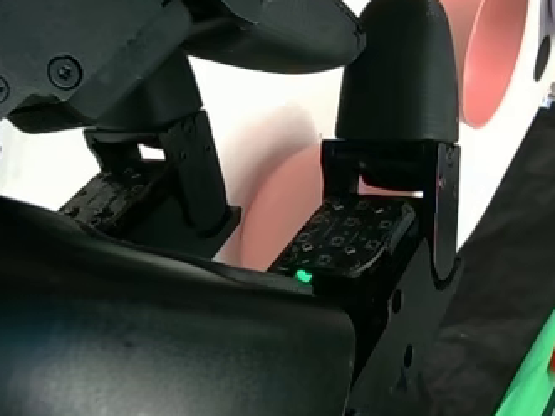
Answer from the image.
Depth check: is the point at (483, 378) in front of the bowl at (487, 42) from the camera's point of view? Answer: no
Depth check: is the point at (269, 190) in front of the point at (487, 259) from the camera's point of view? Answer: yes
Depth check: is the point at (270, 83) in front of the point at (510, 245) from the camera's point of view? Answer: yes
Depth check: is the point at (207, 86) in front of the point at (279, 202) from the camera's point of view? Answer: yes
